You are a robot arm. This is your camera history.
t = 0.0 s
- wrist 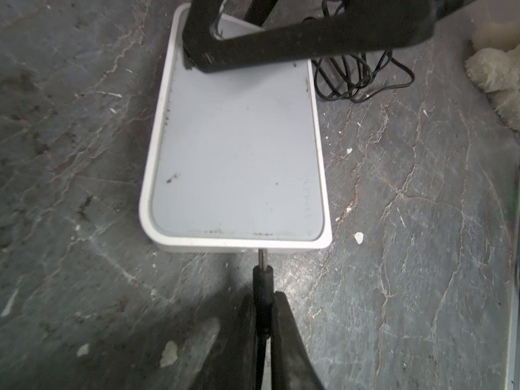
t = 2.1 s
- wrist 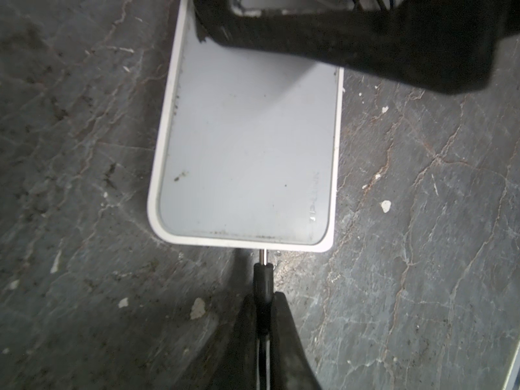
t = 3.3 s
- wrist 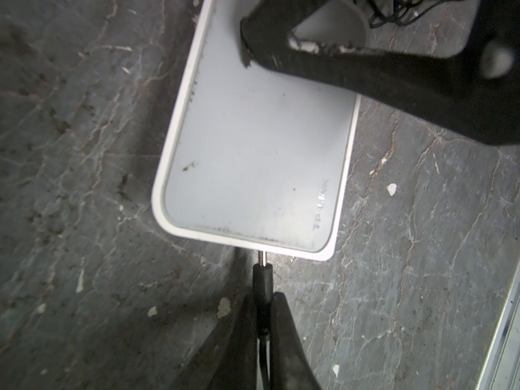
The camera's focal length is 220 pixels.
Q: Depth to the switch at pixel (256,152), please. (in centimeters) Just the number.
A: 8.3
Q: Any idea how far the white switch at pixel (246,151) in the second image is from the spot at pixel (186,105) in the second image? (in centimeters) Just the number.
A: 2.7
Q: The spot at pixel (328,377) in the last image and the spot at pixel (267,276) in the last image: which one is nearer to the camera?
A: spot at pixel (267,276) in the last image
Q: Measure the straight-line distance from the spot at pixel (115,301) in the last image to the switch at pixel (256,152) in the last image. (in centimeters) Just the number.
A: 7.2
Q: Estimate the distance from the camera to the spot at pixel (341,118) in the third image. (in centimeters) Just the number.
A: 9.5
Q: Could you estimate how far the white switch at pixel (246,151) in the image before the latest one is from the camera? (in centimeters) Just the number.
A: 8.5
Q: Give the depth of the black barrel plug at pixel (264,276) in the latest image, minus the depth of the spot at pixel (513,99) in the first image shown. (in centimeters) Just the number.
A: -18.1
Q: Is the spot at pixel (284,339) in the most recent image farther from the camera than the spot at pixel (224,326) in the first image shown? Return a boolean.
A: false
